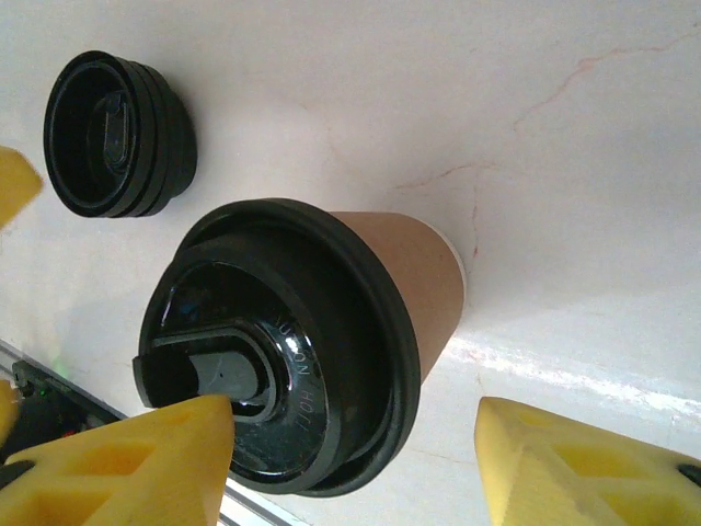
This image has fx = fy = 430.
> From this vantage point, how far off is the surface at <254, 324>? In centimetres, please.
10.7
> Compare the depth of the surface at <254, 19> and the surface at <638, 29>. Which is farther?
surface at <254, 19>
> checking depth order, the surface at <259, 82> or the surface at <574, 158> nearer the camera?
surface at <574, 158>
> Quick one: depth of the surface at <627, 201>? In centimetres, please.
14.5
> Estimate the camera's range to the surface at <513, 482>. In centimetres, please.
7.5
